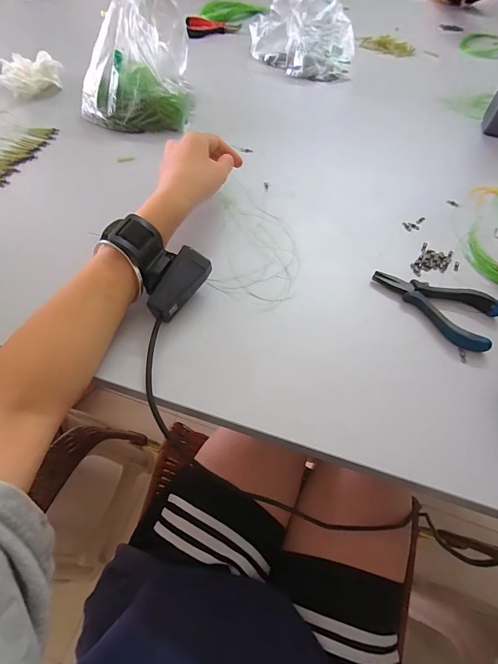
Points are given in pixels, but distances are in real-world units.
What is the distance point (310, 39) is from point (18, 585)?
30.60 inches

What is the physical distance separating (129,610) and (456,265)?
485 millimetres

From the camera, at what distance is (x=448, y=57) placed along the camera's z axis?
2.148ft

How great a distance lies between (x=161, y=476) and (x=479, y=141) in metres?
0.714

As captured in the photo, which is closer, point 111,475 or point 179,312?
point 179,312

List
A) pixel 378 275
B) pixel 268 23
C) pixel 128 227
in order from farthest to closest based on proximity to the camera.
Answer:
1. pixel 268 23
2. pixel 378 275
3. pixel 128 227

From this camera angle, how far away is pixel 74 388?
0.886 ft

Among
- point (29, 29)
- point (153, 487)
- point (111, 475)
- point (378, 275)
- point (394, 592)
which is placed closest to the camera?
point (378, 275)

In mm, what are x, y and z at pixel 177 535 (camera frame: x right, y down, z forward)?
(-97, 276, 451)

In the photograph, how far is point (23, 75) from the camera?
527 millimetres

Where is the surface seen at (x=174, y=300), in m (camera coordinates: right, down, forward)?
(-0.068, -0.029, 0.303)

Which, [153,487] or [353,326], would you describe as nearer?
[353,326]

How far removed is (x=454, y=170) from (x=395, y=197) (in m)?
0.122

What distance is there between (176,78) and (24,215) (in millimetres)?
314

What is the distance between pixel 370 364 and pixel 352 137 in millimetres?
400

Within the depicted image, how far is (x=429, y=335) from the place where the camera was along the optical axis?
32.3cm

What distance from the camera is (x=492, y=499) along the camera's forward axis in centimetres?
26.5

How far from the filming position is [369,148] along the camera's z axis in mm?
503

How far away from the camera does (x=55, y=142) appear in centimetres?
48.5

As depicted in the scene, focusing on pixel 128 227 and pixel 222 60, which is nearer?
pixel 128 227

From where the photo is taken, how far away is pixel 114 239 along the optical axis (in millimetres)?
280

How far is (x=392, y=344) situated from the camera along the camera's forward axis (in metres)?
0.334

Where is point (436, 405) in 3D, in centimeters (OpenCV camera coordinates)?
(17.6, 6.9, 31.1)
